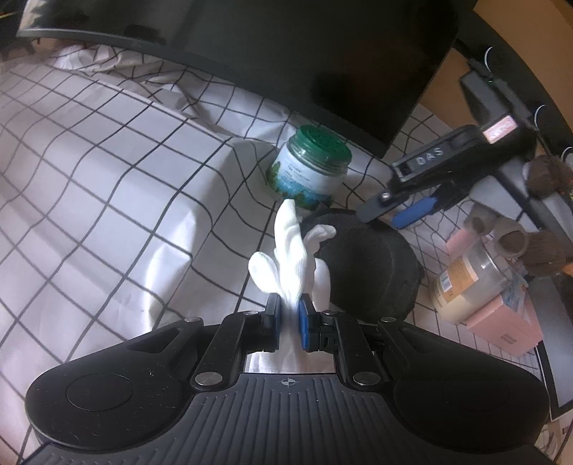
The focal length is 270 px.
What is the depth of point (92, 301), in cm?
13.5
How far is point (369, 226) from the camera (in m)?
0.238
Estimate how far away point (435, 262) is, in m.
0.378
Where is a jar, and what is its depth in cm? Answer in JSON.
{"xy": [309, 168], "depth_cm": 25.4}
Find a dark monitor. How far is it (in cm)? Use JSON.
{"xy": [353, 65], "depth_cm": 23.9}
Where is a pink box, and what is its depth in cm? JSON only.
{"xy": [496, 323], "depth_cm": 28.1}
